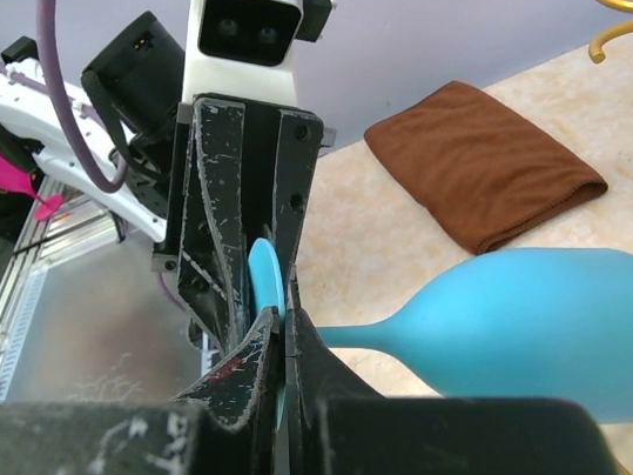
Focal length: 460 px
### Is it pixel 497,39 or pixel 502,124 that's farther from the camera?
Pixel 497,39.

### Find the distance between pixel 458,185 and the camera.
22.3 inches.

### From the camera, how far is pixel 433,59?
28.0 inches.

### please estimate depth for pixel 59,53
24.7 inches.

### Distance of pixel 630,440 from the lens?
14.1 inches.

### Could you work out the distance between pixel 502,124 and pixel 630,440?
15.5 inches.

### Depth of pixel 302,44 from the viewer?
26.1 inches.

### Can you estimate how far pixel 433,59 is from pixel 59,53?
21.3 inches.

